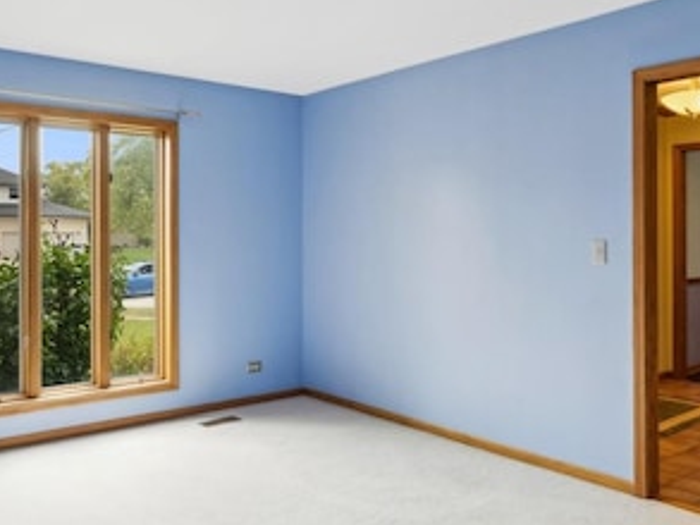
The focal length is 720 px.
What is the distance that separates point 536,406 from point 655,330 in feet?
2.66

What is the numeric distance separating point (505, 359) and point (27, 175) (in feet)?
10.3

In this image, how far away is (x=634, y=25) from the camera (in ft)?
12.0

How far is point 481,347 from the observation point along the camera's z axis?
443 cm

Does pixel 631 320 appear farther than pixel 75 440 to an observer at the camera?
No

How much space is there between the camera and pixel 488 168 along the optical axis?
14.3 ft

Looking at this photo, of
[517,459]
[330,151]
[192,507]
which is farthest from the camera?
[330,151]

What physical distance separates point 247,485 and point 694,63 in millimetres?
3015

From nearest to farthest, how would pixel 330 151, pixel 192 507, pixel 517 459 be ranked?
pixel 192 507
pixel 517 459
pixel 330 151

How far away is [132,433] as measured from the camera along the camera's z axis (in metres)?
4.70

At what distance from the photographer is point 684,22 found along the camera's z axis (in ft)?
11.4

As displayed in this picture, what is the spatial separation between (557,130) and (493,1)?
0.83 metres

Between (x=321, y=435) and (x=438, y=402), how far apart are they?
787 millimetres

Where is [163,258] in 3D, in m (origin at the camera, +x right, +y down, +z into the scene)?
(-1.32, -0.03, 5.03)

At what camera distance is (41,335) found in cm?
452

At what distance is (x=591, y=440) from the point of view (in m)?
3.88

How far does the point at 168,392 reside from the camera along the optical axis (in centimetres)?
503

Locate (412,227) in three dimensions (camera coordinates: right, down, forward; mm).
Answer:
(409, -238, 4859)

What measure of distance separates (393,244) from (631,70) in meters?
1.94

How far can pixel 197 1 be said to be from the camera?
3.44 metres

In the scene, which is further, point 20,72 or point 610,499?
point 20,72

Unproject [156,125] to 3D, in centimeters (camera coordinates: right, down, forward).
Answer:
(-135, -96, 492)
